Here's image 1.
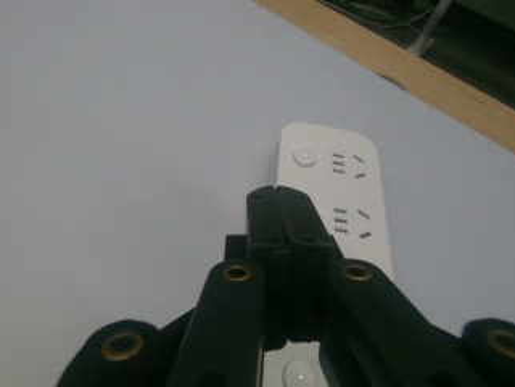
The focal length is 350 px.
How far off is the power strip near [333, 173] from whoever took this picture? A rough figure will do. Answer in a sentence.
Seen from the camera, the power strip near [333, 173] lies at a depth of 22 cm.

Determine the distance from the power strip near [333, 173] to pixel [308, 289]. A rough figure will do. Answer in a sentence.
The power strip near [333, 173] and pixel [308, 289] sit about 15 cm from each other.

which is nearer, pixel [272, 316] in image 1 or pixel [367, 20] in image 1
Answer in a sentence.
Pixel [272, 316] in image 1 and pixel [367, 20] in image 1 differ in depth, and the closer of them is pixel [272, 316] in image 1.

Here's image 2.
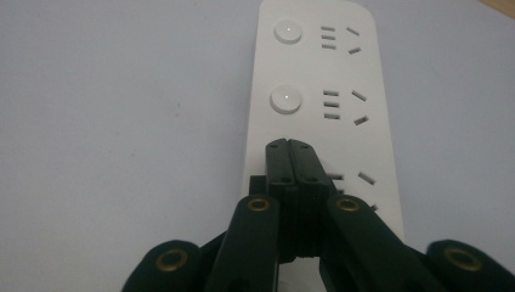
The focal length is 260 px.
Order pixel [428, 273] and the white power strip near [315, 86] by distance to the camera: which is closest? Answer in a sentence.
Between the white power strip near [315, 86] and pixel [428, 273], the nearer to the camera turns out to be pixel [428, 273].

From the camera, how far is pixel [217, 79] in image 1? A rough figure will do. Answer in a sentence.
From the lens, pixel [217, 79] in image 1 is about 30 cm away.

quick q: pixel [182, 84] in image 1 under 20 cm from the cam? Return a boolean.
False

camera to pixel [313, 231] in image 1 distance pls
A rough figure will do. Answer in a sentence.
In camera coordinates, pixel [313, 231] in image 1 has a depth of 8 cm.

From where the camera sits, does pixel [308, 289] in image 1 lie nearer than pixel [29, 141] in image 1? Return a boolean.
True

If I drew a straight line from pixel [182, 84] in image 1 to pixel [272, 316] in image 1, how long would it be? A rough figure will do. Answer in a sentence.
From pixel [182, 84] in image 1 to pixel [272, 316] in image 1 it is 25 cm.

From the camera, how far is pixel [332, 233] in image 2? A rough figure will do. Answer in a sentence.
The distance from the camera to pixel [332, 233] in image 2 is 7 cm.

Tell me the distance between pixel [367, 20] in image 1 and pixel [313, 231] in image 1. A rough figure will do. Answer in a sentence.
The real-world distance between pixel [367, 20] in image 1 and pixel [313, 231] in image 1 is approximately 182 cm.

